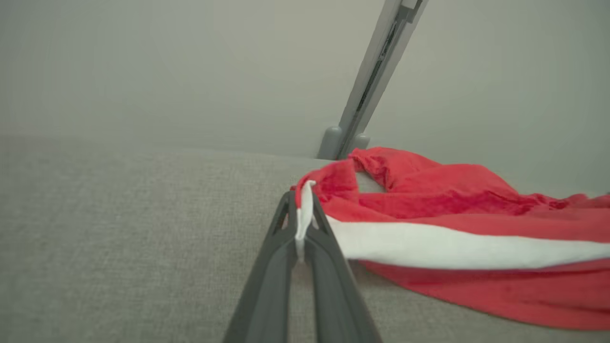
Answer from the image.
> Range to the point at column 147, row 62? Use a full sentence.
Measured from the camera, the point at column 147, row 62 is 14.6 inches away.
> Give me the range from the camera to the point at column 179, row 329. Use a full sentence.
Relative to the camera, the point at column 179, row 329 sits at a depth of 4.3 inches.
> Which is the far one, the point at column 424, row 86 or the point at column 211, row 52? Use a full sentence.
Of the point at column 424, row 86 and the point at column 211, row 52, the one farther from the camera is the point at column 424, row 86.
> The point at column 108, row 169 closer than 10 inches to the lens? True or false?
True.
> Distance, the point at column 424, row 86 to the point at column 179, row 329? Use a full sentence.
The distance of the point at column 424, row 86 from the point at column 179, row 329 is about 21.6 inches.
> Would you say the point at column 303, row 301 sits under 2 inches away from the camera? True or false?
False.
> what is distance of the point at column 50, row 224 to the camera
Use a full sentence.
The z-distance from the camera to the point at column 50, row 224 is 5.1 inches.
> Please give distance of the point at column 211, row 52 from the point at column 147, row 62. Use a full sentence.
The distance from the point at column 211, row 52 to the point at column 147, row 62 is 4.2 inches.
